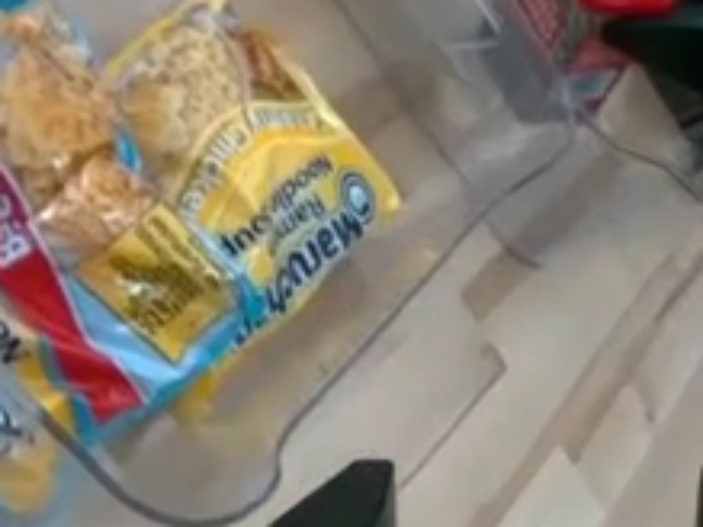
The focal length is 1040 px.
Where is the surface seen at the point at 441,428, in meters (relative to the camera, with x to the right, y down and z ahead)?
(0.039, 0.071, 0.439)

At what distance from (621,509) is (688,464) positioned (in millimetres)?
71

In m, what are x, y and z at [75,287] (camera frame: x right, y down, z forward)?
(-0.074, 0.007, 0.290)

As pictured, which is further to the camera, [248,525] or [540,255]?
[540,255]

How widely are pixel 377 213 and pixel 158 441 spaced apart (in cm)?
11.8

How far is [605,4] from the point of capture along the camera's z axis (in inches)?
16.68

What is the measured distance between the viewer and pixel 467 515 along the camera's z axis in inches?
16.90

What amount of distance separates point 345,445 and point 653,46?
21.4cm

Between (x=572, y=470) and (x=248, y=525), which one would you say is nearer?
(x=248, y=525)

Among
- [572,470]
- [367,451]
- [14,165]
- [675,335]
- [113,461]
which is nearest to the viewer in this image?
[14,165]

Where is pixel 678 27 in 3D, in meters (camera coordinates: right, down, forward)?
(0.140, -0.100, 0.436)

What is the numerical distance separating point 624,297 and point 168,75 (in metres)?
0.306

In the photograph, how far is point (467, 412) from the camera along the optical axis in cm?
45.2

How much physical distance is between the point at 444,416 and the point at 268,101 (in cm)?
15.5

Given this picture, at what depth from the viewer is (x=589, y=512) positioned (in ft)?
1.568

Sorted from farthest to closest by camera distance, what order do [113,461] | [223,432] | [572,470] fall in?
[572,470] → [223,432] → [113,461]

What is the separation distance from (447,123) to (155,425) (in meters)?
0.232

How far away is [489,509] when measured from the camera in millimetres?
438

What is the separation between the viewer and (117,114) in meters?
0.312

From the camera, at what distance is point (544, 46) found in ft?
1.497

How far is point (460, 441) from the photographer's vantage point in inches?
17.41

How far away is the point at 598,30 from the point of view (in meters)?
0.438

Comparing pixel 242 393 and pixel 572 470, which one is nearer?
pixel 242 393
